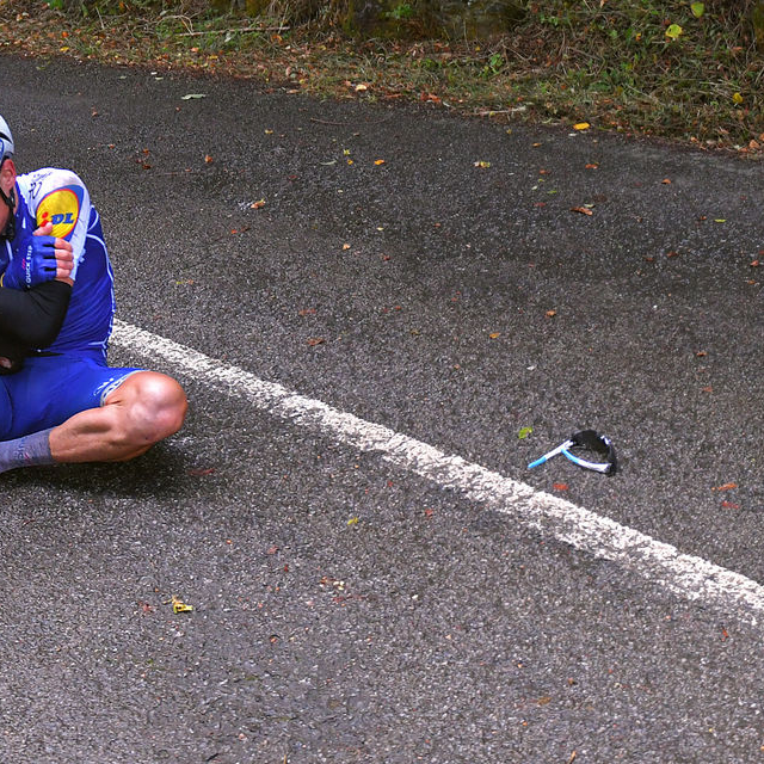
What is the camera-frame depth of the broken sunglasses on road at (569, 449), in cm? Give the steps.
Opposite edges: (527, 464), (617, 470)
Physical span across the line of sight: about 31.4 cm
Span in the image = sqrt((617 - 527)^2 + (470 - 464)^2) = 90 px
Focal length: about 1120 px
Distance from the camera = focal length * physical span / span in the image = 1120 * 31.4 / 90 = 390.8 cm
